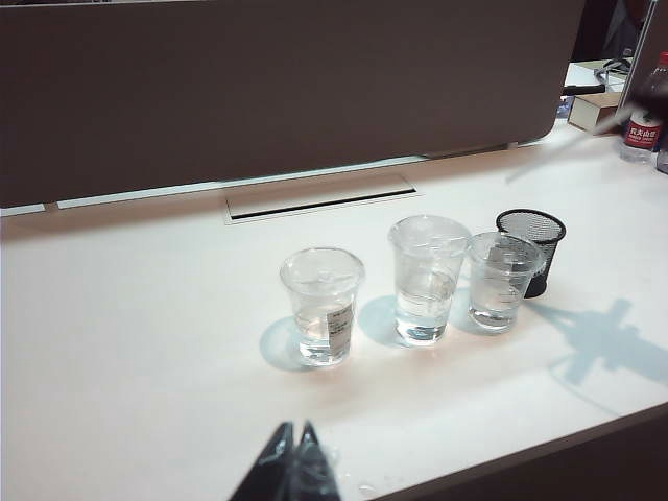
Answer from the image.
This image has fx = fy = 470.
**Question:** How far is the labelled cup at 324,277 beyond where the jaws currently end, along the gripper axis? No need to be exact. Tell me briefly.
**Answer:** The labelled cup at 324,277: 380 mm.

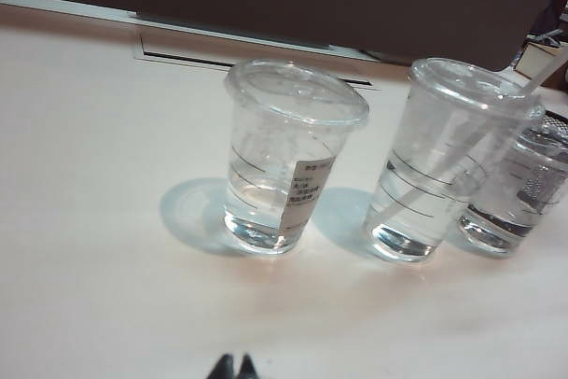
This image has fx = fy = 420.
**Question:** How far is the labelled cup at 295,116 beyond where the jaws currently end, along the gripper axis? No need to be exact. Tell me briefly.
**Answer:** The labelled cup at 295,116: 178 mm.

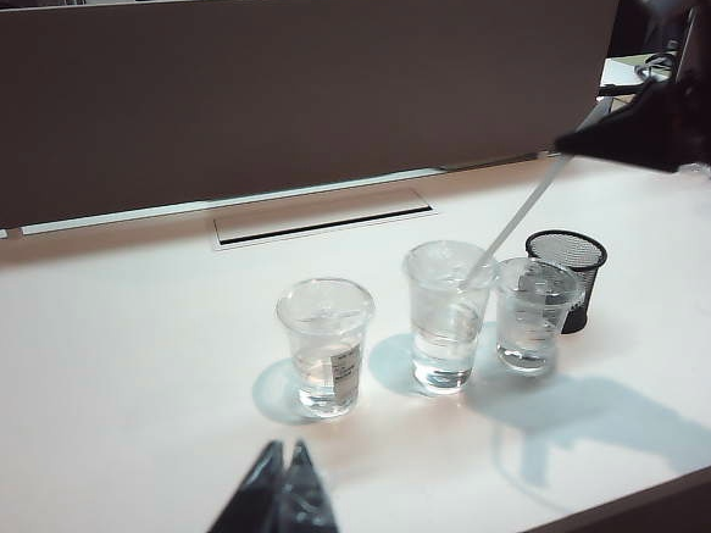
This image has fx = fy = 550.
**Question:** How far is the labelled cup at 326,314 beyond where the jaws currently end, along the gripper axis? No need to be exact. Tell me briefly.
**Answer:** The labelled cup at 326,314: 364 mm.

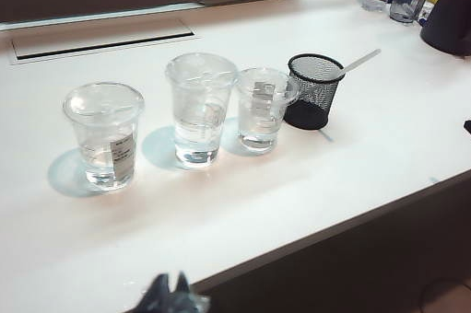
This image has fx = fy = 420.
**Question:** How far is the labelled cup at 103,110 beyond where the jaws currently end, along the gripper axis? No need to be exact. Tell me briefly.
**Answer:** The labelled cup at 103,110: 378 mm.

